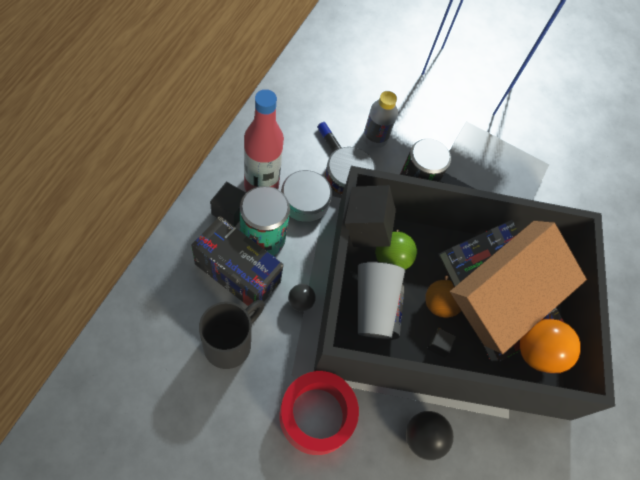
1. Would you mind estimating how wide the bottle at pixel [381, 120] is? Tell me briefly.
roughly 4.5 cm
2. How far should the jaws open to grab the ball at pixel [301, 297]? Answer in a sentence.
I'd put it at 4.1 cm.
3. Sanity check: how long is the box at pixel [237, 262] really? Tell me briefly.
Probably 13.4 cm.
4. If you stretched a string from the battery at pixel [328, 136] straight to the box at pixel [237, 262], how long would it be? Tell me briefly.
Estimated: 31.8 cm.
